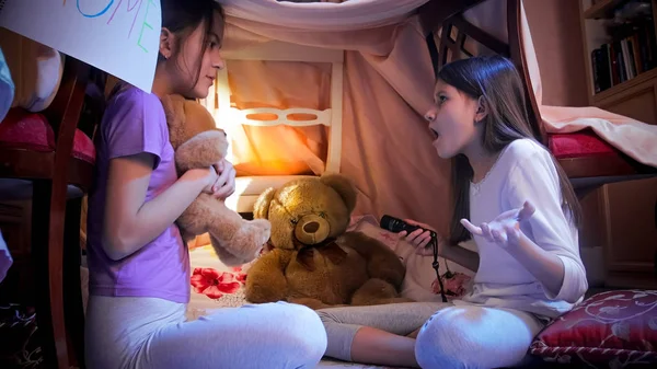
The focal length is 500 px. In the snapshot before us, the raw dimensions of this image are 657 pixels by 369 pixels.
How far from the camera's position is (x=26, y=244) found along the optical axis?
4.71ft

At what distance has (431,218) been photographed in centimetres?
155

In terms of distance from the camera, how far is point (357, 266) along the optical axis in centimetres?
125

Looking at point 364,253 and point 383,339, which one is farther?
point 364,253

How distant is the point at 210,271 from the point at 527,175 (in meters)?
0.89

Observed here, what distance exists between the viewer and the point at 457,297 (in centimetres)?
116

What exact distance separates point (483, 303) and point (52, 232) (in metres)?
0.65

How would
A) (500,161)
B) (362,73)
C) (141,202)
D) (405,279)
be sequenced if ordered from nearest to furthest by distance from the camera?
(141,202)
(500,161)
(405,279)
(362,73)

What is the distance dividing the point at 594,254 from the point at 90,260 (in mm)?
1693

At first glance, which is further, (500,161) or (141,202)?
(500,161)

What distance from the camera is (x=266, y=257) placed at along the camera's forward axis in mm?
1257

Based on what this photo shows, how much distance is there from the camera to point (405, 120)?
158 centimetres

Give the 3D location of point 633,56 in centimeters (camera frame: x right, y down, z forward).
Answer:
(107, -45, 176)

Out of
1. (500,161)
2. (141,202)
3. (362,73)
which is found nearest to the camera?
(141,202)

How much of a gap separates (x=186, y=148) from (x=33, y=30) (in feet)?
0.76

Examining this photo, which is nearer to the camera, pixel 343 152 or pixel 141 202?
pixel 141 202

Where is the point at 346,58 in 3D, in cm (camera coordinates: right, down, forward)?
(6, -42, 166)

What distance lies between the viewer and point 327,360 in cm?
84

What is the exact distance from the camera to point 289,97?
1697 millimetres

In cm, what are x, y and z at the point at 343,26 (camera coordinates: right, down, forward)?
(3, -37, 118)

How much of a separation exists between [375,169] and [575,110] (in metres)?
0.67

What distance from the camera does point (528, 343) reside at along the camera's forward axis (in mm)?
714

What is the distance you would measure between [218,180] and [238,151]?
0.97 metres
